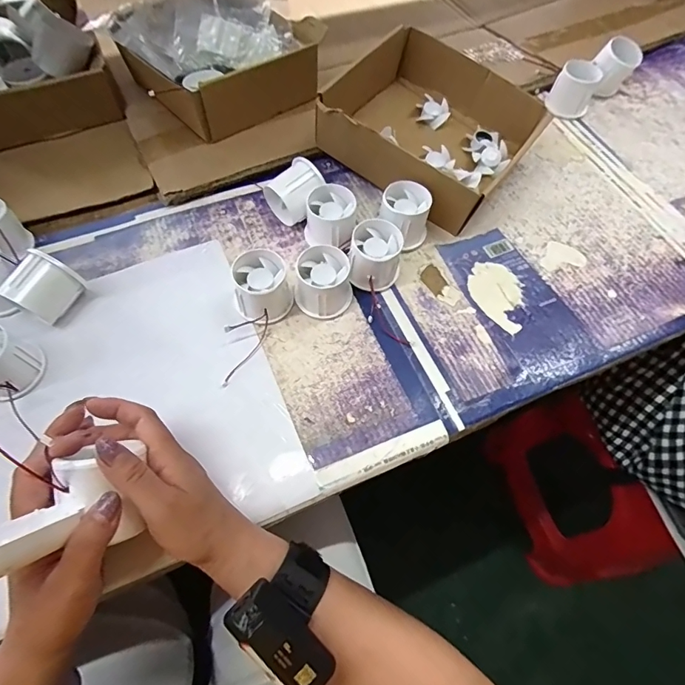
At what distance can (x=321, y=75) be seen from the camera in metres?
0.63

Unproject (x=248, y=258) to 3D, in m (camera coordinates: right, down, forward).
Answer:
(-0.089, -0.080, 0.410)

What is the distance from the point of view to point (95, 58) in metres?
0.54

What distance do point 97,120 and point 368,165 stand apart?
1.188ft

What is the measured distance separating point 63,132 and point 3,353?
340mm

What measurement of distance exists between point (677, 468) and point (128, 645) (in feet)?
2.22

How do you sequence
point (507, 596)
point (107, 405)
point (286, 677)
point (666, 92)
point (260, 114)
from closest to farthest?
point (286, 677) < point (107, 405) < point (260, 114) < point (666, 92) < point (507, 596)

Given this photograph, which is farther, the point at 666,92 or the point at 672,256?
the point at 666,92

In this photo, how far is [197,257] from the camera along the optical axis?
1.519 ft

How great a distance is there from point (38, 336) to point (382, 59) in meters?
0.49

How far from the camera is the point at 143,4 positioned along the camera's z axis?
541 mm

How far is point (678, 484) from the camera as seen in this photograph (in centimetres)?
56.6

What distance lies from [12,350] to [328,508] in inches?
12.72

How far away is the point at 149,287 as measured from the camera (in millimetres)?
447

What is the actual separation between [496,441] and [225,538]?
85.0cm

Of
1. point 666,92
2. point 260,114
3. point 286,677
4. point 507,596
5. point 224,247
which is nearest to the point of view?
point 286,677

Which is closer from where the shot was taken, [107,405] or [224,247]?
[107,405]

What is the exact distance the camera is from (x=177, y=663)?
45.0cm

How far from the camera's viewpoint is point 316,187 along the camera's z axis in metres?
0.45

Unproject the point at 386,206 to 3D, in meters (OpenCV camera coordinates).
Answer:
(0.046, -0.143, 0.456)

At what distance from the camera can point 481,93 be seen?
0.55 meters

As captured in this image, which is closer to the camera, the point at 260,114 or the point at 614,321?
the point at 614,321

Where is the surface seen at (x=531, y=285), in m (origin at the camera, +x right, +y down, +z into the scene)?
(0.204, -0.061, 0.468)
